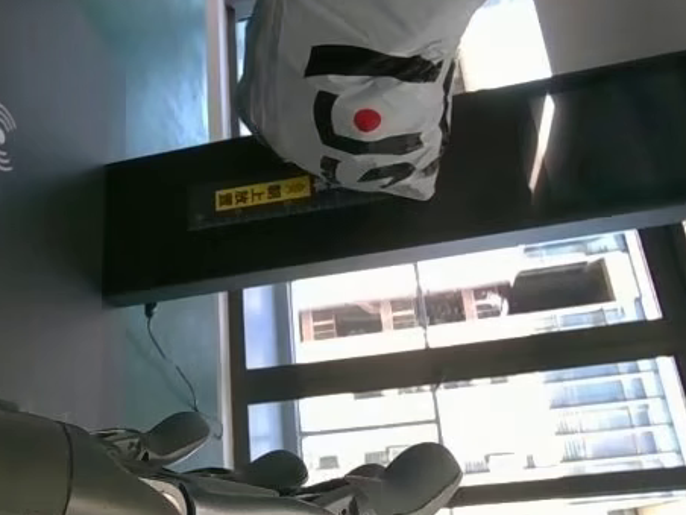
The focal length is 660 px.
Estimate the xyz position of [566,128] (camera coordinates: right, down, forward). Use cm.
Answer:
(19.6, -11.3, 60.7)

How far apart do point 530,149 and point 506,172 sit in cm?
3.0

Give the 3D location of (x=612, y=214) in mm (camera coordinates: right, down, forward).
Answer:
(224, -35, 575)

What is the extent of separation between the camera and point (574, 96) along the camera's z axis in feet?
2.024

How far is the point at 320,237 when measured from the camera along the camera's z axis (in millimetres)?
614

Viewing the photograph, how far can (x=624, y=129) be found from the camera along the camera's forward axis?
1.956 feet

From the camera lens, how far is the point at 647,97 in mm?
602

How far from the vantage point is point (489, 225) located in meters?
0.588

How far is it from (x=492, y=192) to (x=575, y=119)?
0.323 ft

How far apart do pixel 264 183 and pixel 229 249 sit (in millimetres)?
75

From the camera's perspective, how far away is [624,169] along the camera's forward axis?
1.915 ft

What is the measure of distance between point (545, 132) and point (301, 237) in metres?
0.238

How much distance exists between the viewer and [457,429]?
9.840 ft

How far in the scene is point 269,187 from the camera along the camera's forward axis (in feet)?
2.111
